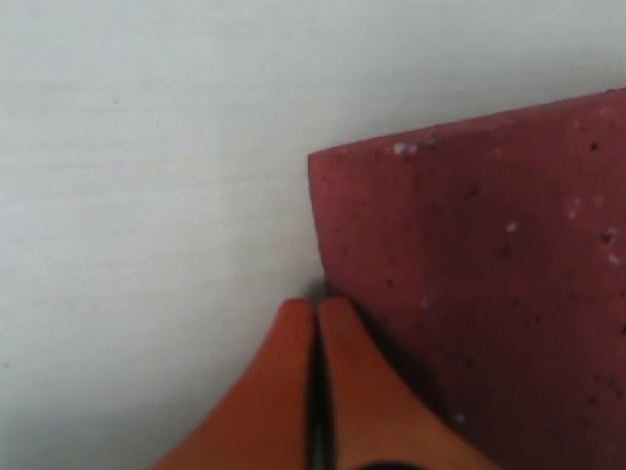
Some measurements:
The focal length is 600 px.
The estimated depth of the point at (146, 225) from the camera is 12.1 centimeters.
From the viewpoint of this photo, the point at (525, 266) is 8.6 centimeters away.
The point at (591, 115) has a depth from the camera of 8.8 centimeters.
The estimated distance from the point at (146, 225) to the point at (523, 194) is 7.3 centimeters.
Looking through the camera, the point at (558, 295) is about 8.9 centimeters away.
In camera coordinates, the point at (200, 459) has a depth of 6.9 centimeters.
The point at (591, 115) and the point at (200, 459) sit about 7.1 centimeters from each other.
